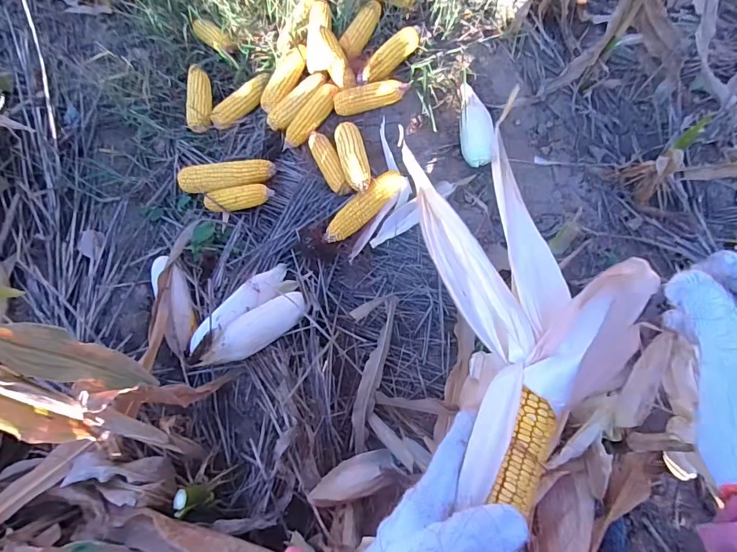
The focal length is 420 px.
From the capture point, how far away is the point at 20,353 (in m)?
0.41

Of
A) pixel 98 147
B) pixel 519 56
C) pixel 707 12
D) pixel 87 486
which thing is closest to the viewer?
pixel 87 486

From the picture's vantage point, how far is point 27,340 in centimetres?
43.2

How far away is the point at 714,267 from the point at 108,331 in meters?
0.87

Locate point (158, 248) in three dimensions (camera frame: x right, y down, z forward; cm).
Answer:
(-42.2, -5.5, 84.3)

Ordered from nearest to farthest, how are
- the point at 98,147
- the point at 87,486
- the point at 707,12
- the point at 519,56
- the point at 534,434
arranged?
the point at 534,434 < the point at 87,486 < the point at 707,12 < the point at 98,147 < the point at 519,56

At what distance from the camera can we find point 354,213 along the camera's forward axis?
0.81 meters

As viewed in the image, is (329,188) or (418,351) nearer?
(418,351)

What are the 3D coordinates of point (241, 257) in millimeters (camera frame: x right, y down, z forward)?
(-257, -38, 848)

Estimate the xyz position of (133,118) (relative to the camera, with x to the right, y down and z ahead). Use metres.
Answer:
(-0.533, -0.358, 0.955)

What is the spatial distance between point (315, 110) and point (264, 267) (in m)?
0.37

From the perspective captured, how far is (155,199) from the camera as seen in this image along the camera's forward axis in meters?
0.90

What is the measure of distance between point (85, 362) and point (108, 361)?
36 millimetres

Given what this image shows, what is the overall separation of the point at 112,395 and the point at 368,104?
2.462 feet

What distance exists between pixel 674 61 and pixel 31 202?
1330mm

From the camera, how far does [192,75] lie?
38.97 inches

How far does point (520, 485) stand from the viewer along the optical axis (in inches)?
11.31

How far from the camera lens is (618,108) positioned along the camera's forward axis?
1013mm

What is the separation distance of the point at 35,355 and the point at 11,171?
0.63m

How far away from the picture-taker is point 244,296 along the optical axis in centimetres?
76.2

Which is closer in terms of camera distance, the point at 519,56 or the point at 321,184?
the point at 321,184

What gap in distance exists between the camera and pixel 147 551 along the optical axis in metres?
0.57

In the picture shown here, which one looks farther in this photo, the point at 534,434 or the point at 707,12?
the point at 707,12
